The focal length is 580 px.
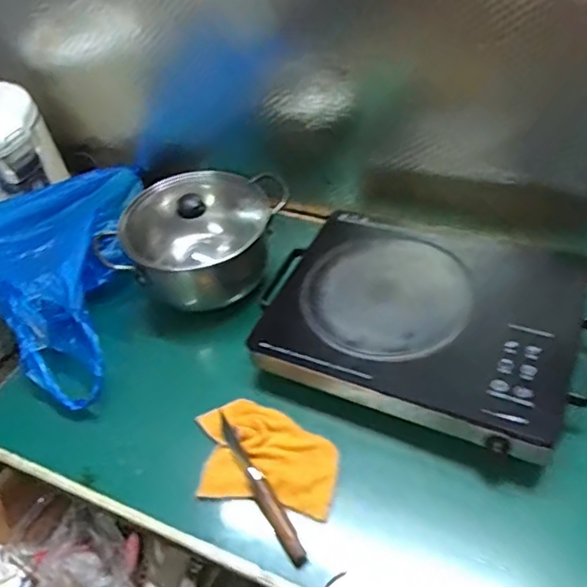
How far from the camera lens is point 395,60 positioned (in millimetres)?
875

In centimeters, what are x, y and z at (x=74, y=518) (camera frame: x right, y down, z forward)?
(-29.4, 30.3, 77.4)

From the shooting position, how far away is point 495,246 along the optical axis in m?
0.906

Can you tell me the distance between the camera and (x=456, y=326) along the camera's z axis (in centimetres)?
72.1

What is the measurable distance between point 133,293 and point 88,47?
0.449 metres

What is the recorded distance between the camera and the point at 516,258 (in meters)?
0.909

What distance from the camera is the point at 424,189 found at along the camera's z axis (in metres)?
0.926

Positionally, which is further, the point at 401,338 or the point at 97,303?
the point at 97,303

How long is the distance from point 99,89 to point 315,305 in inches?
25.70

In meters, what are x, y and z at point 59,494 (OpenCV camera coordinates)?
(-0.338, 0.290, 0.830)

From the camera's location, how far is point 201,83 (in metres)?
1.115

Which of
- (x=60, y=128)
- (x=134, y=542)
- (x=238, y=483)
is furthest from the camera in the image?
(x=60, y=128)

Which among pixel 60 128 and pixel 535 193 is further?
pixel 60 128

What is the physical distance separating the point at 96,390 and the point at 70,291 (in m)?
0.148

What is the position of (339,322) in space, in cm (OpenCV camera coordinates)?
(6.1, 3.9, 77.1)

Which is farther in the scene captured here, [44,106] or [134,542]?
[44,106]

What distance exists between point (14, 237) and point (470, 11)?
29.20 inches

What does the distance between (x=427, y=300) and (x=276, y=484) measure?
0.314m

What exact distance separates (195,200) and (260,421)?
0.334 meters

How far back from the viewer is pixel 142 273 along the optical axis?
826 mm

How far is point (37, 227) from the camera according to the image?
3.040 feet

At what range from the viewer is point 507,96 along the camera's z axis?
78.2cm

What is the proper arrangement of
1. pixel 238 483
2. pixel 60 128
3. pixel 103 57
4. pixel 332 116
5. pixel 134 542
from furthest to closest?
1. pixel 60 128
2. pixel 103 57
3. pixel 332 116
4. pixel 134 542
5. pixel 238 483
